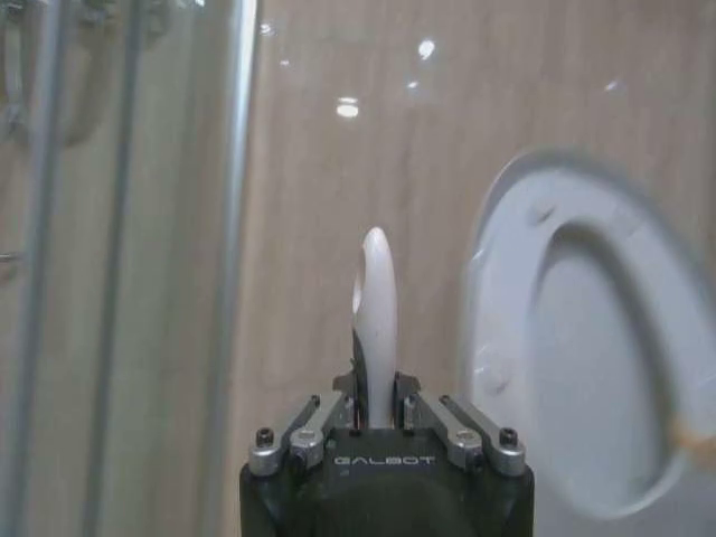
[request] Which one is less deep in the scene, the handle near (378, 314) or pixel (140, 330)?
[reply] the handle near (378, 314)
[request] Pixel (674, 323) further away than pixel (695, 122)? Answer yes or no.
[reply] no
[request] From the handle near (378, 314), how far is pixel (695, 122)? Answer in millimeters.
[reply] 1024 mm
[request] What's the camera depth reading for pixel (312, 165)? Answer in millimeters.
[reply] 805 mm
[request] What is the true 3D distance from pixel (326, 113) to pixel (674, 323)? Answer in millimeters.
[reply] 680 mm
